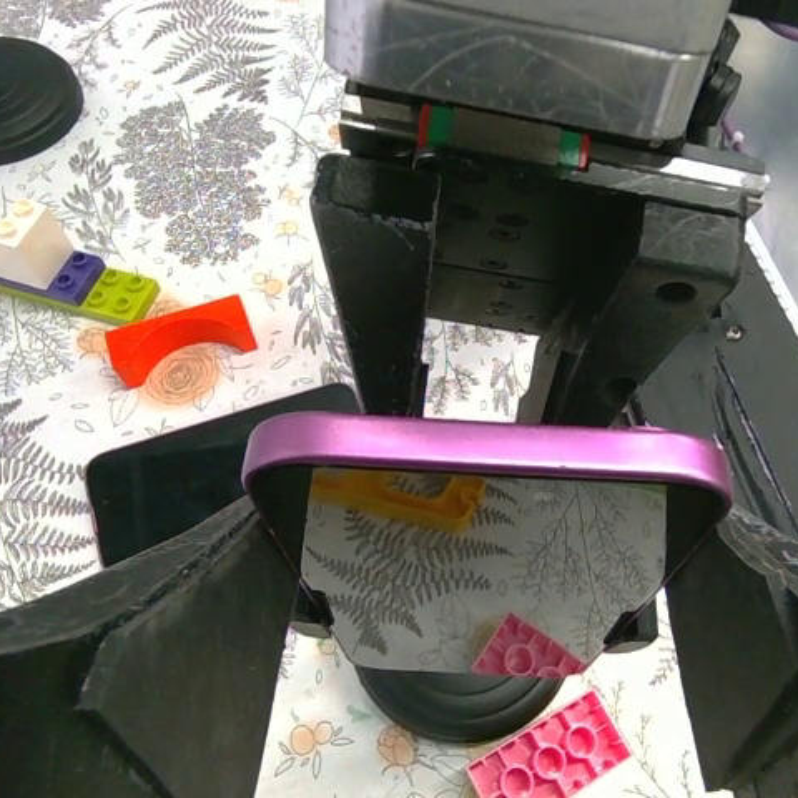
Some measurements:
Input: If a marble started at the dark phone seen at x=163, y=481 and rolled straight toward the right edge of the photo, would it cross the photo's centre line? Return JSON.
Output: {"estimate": "yes"}
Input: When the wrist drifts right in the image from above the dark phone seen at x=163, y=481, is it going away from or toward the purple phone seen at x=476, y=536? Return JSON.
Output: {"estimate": "toward"}
